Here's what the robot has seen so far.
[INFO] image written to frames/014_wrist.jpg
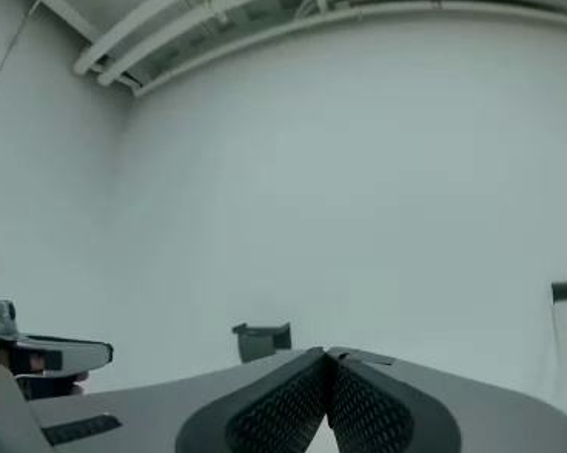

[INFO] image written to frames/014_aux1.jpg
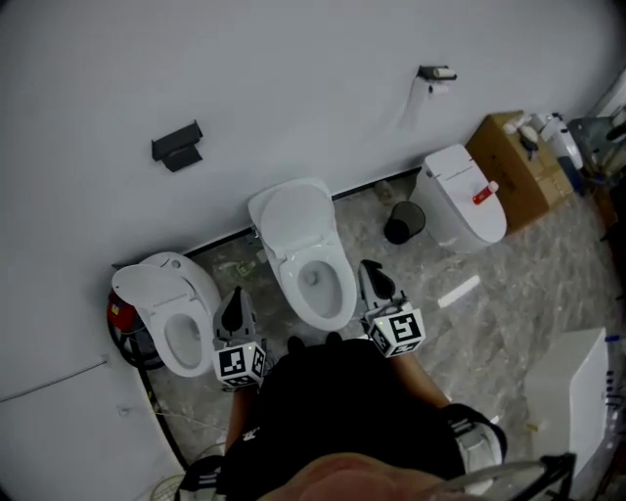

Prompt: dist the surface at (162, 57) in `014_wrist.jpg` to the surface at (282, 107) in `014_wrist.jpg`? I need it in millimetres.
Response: About 1266 mm

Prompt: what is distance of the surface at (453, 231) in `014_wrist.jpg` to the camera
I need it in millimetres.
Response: About 638 mm

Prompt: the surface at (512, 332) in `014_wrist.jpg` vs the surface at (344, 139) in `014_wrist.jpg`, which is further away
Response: The surface at (344, 139) in `014_wrist.jpg`

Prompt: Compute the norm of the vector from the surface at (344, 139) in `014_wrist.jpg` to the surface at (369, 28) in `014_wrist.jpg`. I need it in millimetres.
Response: About 727 mm

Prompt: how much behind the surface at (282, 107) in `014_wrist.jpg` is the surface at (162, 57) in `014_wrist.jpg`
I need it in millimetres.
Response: About 483 mm

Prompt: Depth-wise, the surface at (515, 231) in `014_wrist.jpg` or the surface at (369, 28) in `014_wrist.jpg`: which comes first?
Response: The surface at (515, 231) in `014_wrist.jpg`

